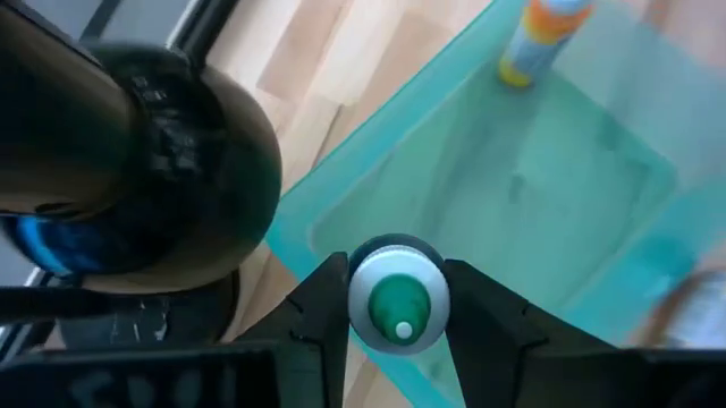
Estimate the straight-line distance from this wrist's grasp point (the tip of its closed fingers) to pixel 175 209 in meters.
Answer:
0.093

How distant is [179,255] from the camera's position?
15.5 cm

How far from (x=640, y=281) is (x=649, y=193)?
0.210 feet

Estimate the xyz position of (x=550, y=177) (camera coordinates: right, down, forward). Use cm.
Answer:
(13.6, -2.2, 27.0)

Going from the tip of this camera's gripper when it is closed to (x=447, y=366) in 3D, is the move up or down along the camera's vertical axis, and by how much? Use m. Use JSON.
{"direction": "down", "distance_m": 0.091}

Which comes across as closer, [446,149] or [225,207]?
[225,207]

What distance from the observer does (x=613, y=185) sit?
0.265 meters

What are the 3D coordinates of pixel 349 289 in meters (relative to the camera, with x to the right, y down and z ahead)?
(-0.004, 0.020, 0.090)

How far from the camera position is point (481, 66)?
0.289 m

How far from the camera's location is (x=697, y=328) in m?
0.220

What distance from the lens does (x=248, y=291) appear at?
0.903ft

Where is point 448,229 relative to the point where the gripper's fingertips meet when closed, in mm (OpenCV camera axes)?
(50, -3, 160)

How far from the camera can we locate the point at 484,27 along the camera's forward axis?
0.966 ft

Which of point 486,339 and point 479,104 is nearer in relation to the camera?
point 486,339

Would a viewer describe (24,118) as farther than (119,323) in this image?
No

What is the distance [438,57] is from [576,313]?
0.712ft

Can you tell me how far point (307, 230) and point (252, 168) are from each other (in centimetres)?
11.4

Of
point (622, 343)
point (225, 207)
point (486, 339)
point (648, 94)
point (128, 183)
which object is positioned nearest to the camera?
point (486, 339)

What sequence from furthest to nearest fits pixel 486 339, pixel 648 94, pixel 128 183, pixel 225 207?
pixel 648 94 → pixel 225 207 → pixel 128 183 → pixel 486 339

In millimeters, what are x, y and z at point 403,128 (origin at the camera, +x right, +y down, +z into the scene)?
(29, -62, 286)

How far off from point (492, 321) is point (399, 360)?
0.202 meters

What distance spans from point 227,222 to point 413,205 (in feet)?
0.484

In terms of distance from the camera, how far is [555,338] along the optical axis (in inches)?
2.45

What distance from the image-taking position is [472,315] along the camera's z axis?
82mm

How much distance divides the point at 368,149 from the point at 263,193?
0.123 metres

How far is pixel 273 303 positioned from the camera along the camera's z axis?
0.273 m

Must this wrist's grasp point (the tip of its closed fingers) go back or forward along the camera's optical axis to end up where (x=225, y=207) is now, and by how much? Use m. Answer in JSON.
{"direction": "forward", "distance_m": 0.051}
